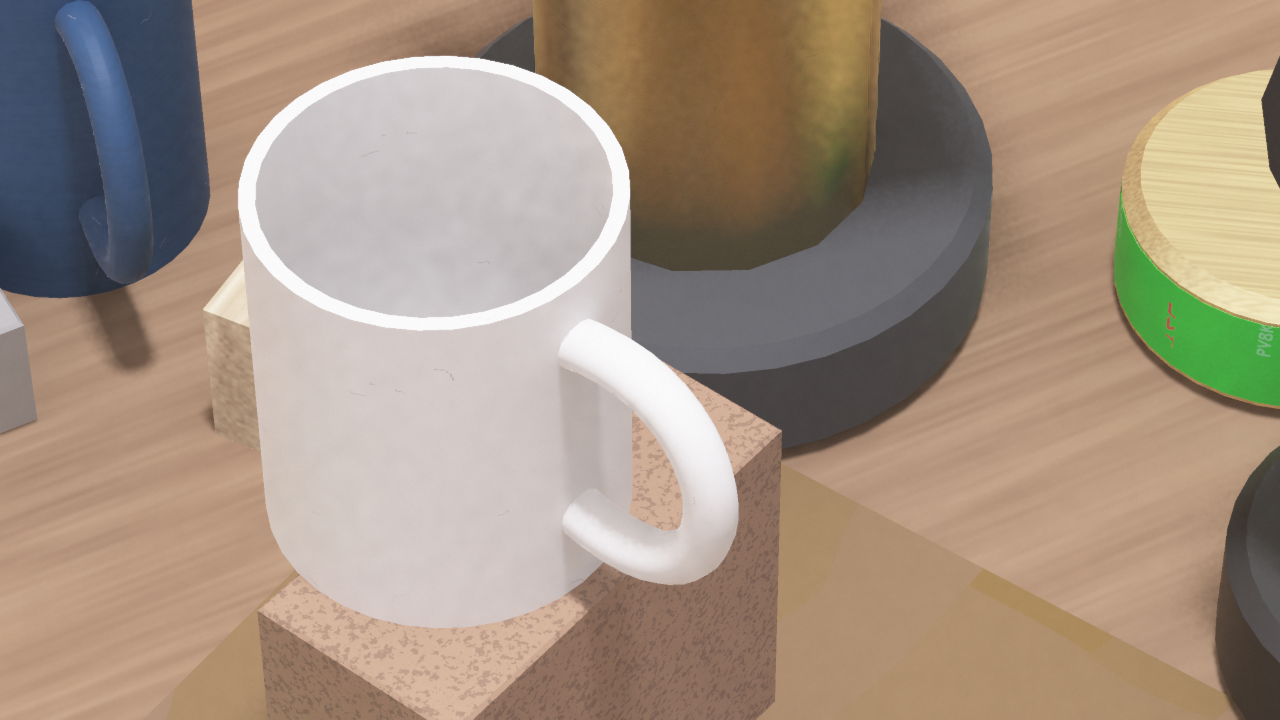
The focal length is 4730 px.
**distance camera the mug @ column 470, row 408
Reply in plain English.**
Close to 835 mm.

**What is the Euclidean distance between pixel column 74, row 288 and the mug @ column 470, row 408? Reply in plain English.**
Close to 287 mm.

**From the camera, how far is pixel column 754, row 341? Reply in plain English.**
Roughly 1044 mm from the viewpoint.

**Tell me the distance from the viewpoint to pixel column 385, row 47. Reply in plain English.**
Close to 1163 mm.

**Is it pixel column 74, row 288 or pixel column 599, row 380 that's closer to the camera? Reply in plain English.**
Pixel column 599, row 380 is in front.

